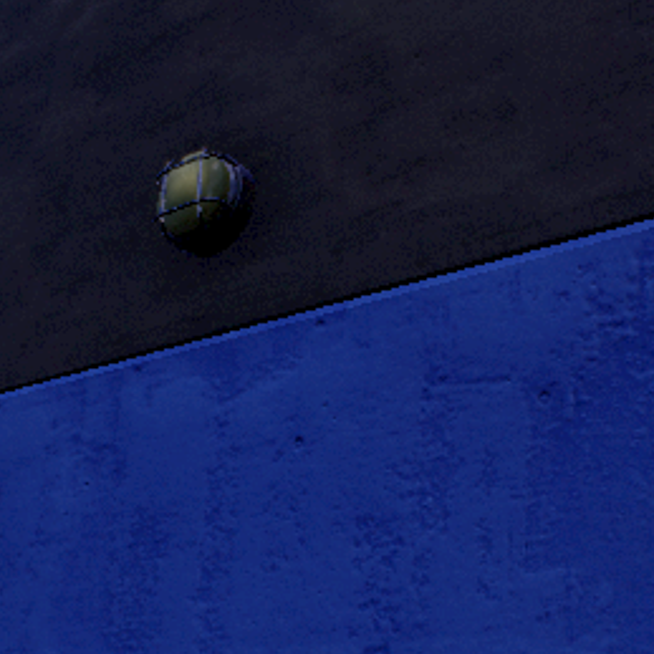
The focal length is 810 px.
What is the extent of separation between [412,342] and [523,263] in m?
0.51

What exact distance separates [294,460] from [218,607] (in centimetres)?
65

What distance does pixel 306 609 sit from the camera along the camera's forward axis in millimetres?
2923

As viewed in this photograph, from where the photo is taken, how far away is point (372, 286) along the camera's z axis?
326 cm

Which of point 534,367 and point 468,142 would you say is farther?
point 468,142

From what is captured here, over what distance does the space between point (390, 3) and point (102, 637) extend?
2.99 metres

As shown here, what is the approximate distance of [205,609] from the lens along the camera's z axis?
10.6 ft

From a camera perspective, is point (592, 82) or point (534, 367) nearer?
point (534, 367)

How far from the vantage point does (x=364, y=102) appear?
3628 millimetres

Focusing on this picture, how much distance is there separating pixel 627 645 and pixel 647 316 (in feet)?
3.40

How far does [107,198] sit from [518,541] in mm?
2956

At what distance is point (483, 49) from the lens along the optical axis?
3.32 metres

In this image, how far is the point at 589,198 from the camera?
9.15 ft

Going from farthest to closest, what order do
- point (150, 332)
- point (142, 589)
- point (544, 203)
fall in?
point (150, 332) → point (142, 589) → point (544, 203)

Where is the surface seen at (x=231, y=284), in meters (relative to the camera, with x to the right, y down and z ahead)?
(-0.39, -0.16, 3.76)

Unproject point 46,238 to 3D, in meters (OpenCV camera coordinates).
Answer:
(-1.44, -0.42, 4.75)

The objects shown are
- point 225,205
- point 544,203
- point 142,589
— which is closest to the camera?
point 544,203

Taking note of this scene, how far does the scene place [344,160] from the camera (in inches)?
141

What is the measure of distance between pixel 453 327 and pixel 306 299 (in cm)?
73

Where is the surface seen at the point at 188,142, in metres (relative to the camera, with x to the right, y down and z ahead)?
(-0.63, -0.85, 4.28)

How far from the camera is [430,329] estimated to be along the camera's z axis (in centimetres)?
301

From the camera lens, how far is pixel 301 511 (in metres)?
3.09

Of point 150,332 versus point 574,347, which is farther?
point 150,332
